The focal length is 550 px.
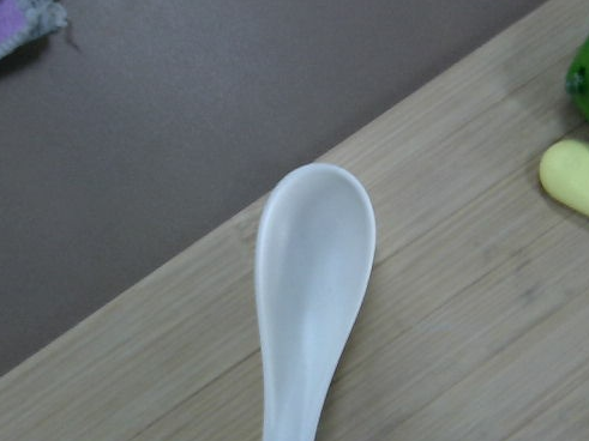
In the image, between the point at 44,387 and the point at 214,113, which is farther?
the point at 214,113

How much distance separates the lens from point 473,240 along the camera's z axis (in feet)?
0.62

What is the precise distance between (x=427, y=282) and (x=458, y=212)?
2.6 cm

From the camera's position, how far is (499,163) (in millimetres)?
194

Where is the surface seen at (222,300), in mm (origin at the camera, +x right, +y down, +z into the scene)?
(-24, 27, 185)

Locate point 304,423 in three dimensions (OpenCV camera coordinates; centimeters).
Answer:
(0.3, 6.0, 16.5)

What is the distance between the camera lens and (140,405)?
0.585ft

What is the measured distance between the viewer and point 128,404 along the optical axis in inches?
7.02

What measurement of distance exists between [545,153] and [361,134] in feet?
0.20

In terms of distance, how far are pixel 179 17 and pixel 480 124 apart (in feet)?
0.40

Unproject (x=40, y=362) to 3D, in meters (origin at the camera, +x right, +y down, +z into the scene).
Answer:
(-0.085, 0.048, 0.180)

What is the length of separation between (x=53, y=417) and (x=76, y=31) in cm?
14.5

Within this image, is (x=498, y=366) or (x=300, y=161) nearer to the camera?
(x=498, y=366)

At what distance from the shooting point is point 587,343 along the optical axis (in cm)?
18.6

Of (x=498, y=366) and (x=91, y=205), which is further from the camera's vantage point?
(x=91, y=205)

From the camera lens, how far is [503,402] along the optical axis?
0.18 meters

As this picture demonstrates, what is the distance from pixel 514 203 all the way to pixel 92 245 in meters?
0.15

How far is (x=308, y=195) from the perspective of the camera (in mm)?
174

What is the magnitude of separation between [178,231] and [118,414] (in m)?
0.07

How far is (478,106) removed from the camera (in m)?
0.20

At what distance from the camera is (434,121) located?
0.20 metres
